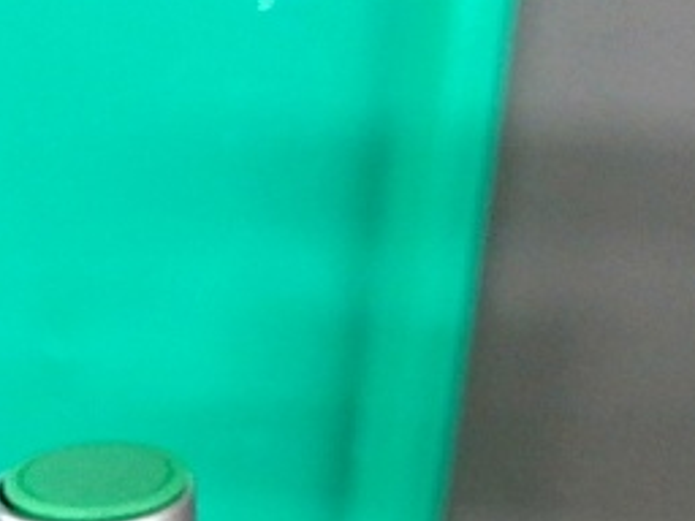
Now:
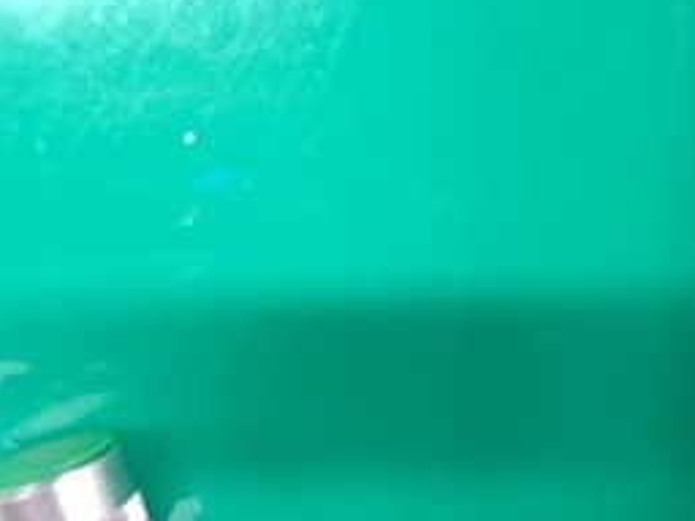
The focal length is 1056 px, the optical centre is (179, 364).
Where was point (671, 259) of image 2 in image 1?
[345, 286]
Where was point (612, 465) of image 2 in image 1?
[313, 385]
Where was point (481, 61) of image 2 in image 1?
[251, 182]
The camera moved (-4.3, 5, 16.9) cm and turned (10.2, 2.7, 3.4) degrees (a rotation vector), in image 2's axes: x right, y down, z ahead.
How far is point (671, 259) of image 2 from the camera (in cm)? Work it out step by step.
Match in image 1: (345, 286)
Lens distortion: small
With the camera's turn undone = (345, 286) rotated by (-10.2, -2.7, -3.4) degrees = (295, 466)
Disparity in x = 295 − 671 = -376 px
Pixels from centre = 295 − 179 = 116 px
Depth = (focal length × move right − pixels from centre × move ahead) ÷ disparity = (1056 × (-4.3) − 116 × 16.9) ÷ (-376) = (-4540.8 − 1960.4) ÷ (-376) = -6501.2 ÷ (-376) = 17.3 cm
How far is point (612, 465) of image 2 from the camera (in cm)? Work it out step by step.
Match in image 1: (313, 385)
Lens distortion: small
With the camera's turn undone = (313, 385) rotated by (-10.2, -2.7, -3.4) degrees = (271, 568)
Disparity in x = 271 − 612 = -341 px
Pixels from centre = 271 − 179 = 92 px
Depth = (focal length × move right − pixels from centre × move ahead) ÷ disparity = (1056 × (-4.3) − 92 × 16.9) ÷ (-341) = (-4540.8 − 1554.8) ÷ (-341) = -6095.6 ÷ (-341) = 17.9 cm
